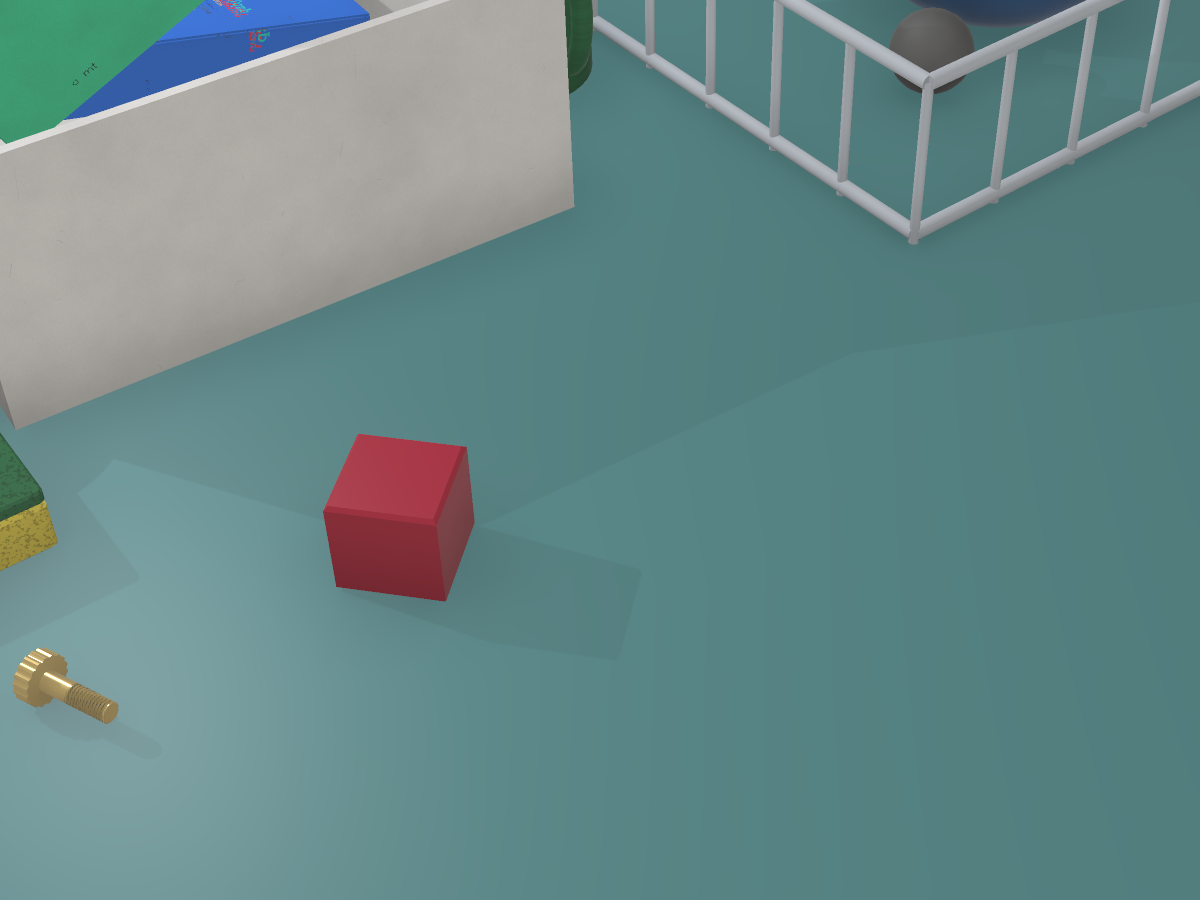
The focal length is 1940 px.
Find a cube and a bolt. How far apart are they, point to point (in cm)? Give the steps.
Cube: pixel (400, 517), depth ~ 66.3 cm
Bolt: pixel (53, 682), depth ~ 64.8 cm
Gap across the image ~ 12.7 cm
Depth gap = 66.3 - 64.8 = 1.5 cm
Straight-line distance = sqrt(gap across the image**2 + depth gap**2) = sqrt(12.7**2 + 1.5**2) = 12.8 cm
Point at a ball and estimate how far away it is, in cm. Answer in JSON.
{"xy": [932, 42], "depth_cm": 89.3}
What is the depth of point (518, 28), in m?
0.789
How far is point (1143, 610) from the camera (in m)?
0.675
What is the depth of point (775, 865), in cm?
60.1
